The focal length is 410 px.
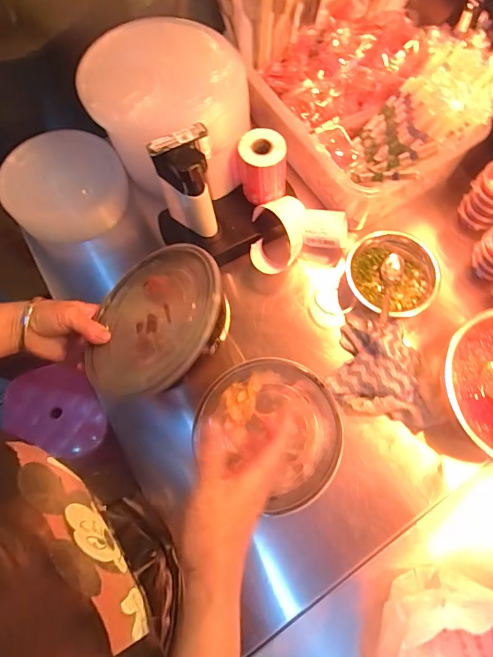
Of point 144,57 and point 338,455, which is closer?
point 338,455

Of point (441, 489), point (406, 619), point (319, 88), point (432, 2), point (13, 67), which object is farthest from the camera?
point (432, 2)

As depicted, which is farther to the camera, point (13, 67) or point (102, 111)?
point (13, 67)

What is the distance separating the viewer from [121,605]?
283 millimetres

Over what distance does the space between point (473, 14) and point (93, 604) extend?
0.76 m

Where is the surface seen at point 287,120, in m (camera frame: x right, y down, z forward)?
(0.062, -0.306, 0.579)

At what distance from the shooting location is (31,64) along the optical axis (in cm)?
64.4

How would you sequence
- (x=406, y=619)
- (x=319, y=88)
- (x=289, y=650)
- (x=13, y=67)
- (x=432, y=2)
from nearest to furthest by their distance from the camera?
(x=406, y=619)
(x=319, y=88)
(x=13, y=67)
(x=432, y=2)
(x=289, y=650)

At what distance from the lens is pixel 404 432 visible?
54.0 cm

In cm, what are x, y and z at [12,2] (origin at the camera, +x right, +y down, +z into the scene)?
(-32.4, -46.1, 59.5)

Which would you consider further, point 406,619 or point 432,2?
point 432,2

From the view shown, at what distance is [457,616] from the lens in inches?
16.24

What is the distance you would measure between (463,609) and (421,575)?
7.8 centimetres

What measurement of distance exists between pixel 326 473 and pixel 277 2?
0.67 meters

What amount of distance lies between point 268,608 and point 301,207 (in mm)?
508

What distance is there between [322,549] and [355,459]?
11.1cm

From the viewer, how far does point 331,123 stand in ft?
1.84

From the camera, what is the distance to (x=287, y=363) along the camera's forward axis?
1.681 ft

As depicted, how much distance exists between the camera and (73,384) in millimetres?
1147

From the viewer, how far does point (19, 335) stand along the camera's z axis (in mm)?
475

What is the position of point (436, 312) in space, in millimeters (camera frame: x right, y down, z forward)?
(294, -25, 601)

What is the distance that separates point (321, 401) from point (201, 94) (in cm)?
43.5

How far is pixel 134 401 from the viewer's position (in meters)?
0.61
